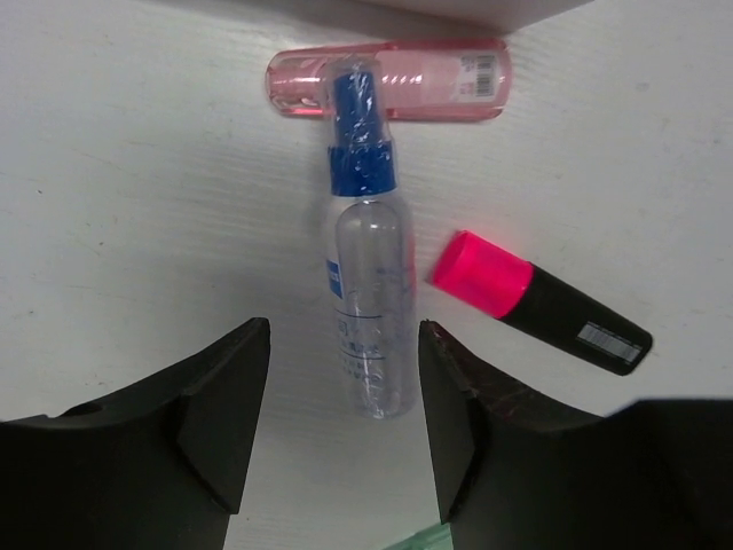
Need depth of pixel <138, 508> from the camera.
6.6 cm
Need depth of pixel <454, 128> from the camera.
17.3 cm
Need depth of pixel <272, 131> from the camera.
16.9 cm
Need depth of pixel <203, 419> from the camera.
8.9 cm
